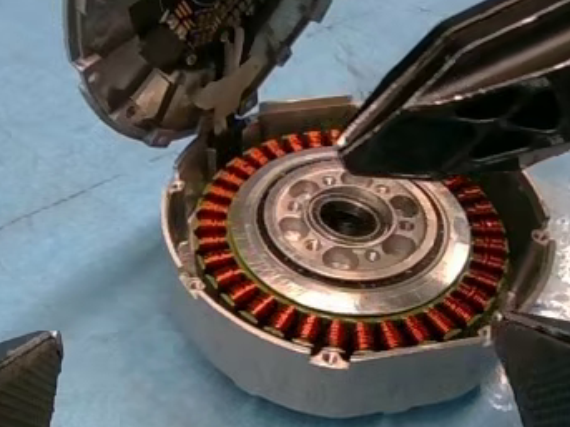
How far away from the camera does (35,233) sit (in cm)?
18.4

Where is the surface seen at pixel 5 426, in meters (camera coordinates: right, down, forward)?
(-0.035, 0.027, 0.078)

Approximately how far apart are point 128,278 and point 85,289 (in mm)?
12

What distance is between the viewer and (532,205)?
16.2cm

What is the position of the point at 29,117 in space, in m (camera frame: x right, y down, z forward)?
(-0.088, -0.033, 0.220)

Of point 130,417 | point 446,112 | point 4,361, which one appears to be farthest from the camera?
point 130,417

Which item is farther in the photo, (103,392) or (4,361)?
(103,392)

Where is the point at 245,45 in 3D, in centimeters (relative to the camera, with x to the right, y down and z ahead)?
(-1.0, -4.2, 16.8)

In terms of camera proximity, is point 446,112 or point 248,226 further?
point 248,226

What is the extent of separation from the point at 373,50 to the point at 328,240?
12.3 cm

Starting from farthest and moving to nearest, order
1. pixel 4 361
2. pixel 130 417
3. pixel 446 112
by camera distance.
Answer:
pixel 130 417 → pixel 446 112 → pixel 4 361

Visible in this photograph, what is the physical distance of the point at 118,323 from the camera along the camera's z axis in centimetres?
16.6

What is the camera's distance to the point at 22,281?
0.562 ft

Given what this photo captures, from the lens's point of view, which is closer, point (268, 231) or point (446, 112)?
point (446, 112)

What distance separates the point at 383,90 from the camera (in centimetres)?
12.8

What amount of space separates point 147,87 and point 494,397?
0.356ft

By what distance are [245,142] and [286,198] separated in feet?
0.092

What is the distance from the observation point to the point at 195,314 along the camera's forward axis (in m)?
0.143

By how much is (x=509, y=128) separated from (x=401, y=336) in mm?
50

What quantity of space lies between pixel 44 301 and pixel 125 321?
23mm

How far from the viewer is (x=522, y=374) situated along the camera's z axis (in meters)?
0.100

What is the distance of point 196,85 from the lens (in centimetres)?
16.1

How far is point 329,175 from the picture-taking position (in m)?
0.174
